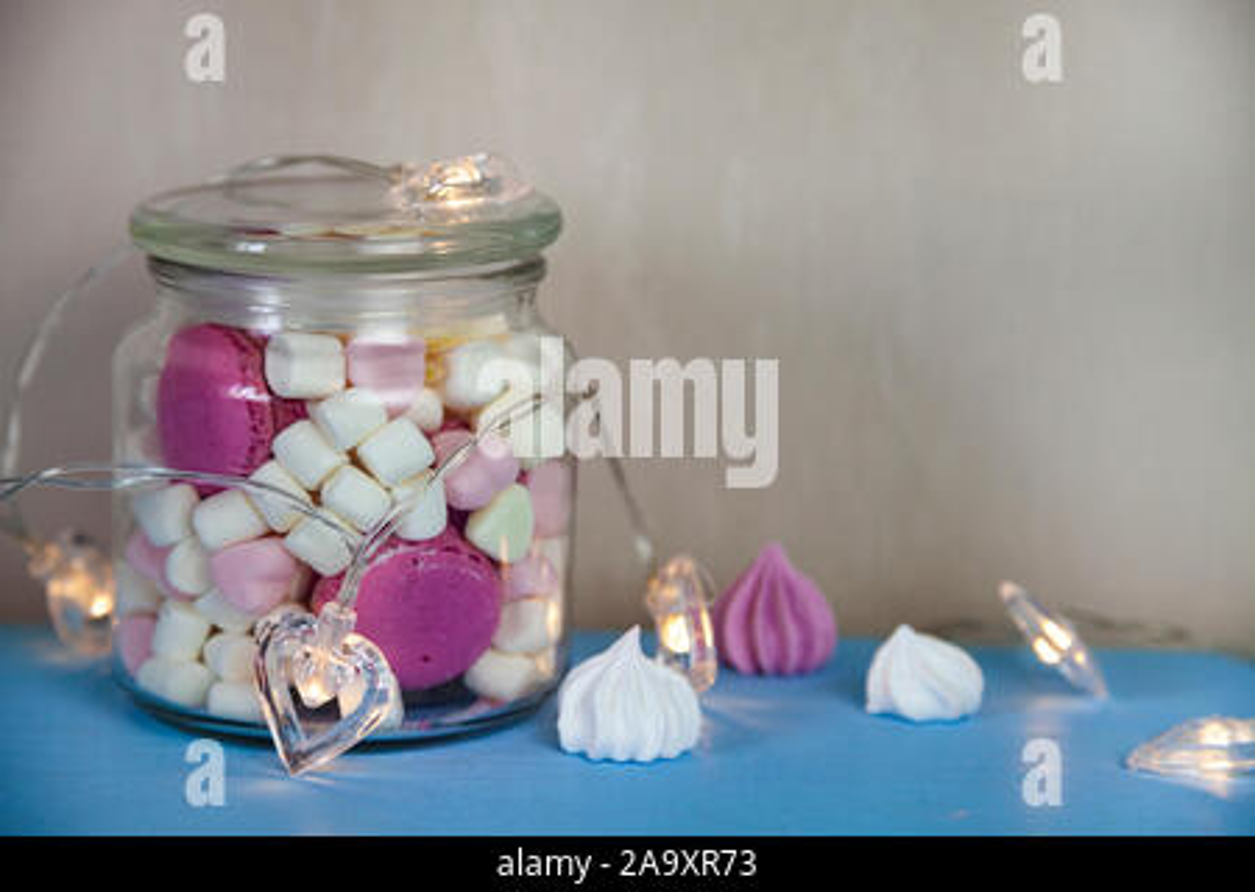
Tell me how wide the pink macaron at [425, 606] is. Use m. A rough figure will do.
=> 0.04 metres
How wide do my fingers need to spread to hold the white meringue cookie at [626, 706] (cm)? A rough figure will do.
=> 3 centimetres
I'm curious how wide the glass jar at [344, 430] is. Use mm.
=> 103 millimetres
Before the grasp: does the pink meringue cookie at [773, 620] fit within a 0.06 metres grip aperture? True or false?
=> True
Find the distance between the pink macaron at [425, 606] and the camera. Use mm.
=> 642 millimetres
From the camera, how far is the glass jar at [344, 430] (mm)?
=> 637 millimetres
